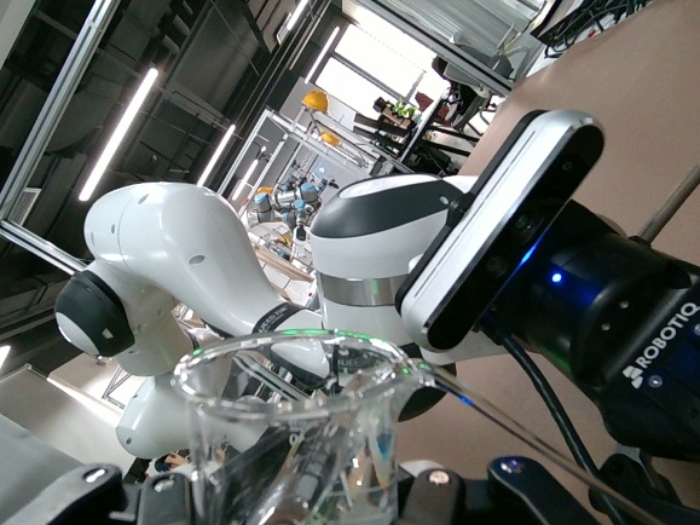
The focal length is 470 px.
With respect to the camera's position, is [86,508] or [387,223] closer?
[86,508]

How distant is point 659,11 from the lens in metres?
0.732

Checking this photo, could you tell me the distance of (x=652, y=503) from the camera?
0.578 ft

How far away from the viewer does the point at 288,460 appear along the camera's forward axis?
112mm

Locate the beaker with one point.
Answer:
(318,443)

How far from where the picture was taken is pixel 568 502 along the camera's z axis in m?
0.091

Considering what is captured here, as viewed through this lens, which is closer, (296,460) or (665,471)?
(296,460)

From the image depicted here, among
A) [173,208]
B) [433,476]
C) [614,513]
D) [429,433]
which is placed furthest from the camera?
[429,433]

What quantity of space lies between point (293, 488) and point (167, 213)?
38.3 cm

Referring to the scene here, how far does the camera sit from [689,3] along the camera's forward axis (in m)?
0.659

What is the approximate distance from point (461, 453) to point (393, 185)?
377mm

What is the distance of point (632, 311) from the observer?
19.6 cm

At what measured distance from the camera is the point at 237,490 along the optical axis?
10.7cm

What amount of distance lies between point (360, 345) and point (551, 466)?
1.119 ft

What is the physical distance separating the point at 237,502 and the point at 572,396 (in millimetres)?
401

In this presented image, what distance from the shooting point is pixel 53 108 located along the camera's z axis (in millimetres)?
1350

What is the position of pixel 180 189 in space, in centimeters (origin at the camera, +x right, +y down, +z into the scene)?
(-16.8, -7.2, 46.0)

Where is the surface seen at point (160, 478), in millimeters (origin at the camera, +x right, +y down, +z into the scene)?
(-45, 51, 109)
